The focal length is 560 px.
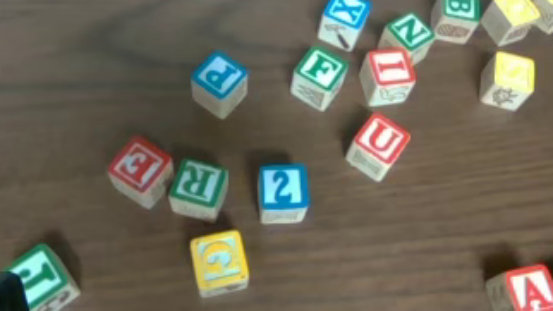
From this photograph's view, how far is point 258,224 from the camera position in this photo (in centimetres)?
37.9

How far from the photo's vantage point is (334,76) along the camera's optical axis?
39.4 cm

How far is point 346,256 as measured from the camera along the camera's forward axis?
0.37 meters

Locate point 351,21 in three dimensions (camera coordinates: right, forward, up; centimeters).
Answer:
(5.6, 41.4, 10.1)

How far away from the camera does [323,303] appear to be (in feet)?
1.19

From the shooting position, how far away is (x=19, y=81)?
40.7 centimetres

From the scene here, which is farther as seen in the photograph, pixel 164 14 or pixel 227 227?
pixel 164 14

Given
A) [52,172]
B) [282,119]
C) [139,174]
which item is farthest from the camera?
[282,119]

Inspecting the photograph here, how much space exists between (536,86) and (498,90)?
0.177 feet

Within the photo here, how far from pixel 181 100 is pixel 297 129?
0.09 meters

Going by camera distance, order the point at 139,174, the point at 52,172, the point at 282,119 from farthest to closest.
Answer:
the point at 282,119, the point at 52,172, the point at 139,174

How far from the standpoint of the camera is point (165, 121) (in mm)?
404

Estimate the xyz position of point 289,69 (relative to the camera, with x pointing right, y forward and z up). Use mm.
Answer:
(10, 429, 67)

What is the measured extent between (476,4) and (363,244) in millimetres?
212

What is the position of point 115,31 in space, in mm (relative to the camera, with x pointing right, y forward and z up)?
(-125, 431, 97)

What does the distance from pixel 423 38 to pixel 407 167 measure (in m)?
0.10

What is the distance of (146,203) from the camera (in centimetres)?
36.7

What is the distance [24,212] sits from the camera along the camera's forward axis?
0.37 m

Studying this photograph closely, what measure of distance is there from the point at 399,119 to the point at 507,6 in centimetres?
13.0

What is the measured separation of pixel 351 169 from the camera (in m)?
0.40

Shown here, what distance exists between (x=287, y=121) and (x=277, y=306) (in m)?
0.13

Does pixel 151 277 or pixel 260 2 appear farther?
pixel 260 2
